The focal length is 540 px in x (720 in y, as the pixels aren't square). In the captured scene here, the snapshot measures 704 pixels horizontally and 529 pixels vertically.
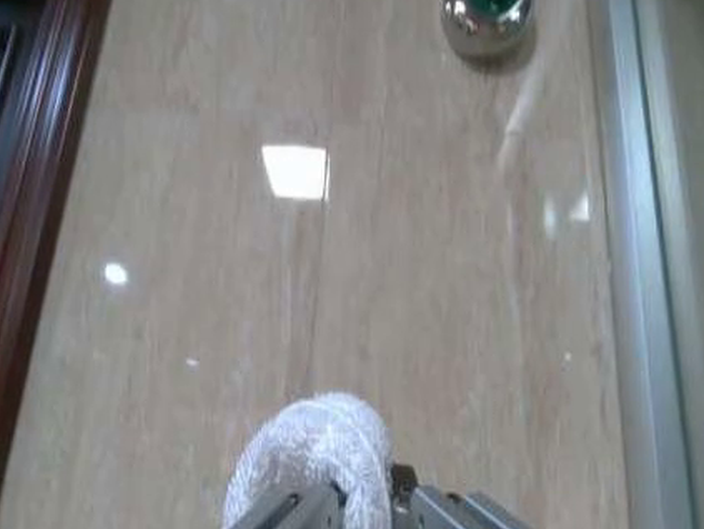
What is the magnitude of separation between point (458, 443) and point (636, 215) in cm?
20.8

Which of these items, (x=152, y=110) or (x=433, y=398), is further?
(x=152, y=110)

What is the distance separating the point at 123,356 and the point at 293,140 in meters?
0.209

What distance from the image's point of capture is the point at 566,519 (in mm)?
400

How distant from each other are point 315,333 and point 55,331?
0.729 ft

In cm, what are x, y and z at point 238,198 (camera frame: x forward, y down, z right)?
(49.0, -4.4, -10.2)

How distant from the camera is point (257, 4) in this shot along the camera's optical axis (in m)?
0.562

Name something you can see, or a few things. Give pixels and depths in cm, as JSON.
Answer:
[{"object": "chrome knob", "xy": [488, 4], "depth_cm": 52.2}]

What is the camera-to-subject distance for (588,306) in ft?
1.493

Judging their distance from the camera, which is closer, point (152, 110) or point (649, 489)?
point (649, 489)

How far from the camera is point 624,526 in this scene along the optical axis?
39.8 cm

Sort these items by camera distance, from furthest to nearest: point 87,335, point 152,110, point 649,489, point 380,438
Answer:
point 152,110
point 87,335
point 649,489
point 380,438

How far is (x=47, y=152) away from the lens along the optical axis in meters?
0.489

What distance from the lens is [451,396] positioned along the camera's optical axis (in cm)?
43.1

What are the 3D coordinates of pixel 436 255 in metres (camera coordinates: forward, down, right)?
(0.471, -0.005, 0.074)

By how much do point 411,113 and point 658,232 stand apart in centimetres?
22.5

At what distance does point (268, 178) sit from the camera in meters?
0.496

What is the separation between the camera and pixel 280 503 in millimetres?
151
